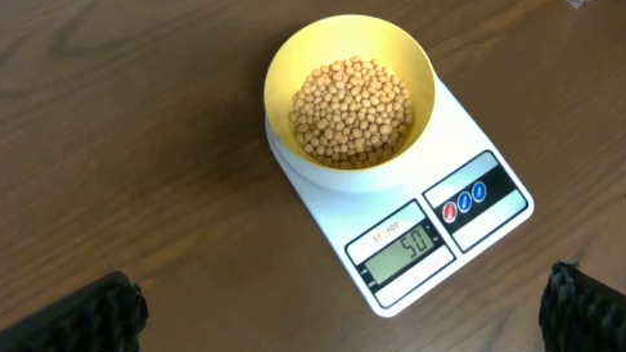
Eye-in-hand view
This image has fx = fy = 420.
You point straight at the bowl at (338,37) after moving 0.4 cm left and 0.7 cm up.
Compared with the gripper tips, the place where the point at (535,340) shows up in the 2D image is lower.
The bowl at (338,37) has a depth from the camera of 32.2 cm.
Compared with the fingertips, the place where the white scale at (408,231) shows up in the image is higher.
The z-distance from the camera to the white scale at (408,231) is 32.0 cm.
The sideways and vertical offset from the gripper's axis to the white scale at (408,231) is 4.9 cm right and 12.6 cm down.
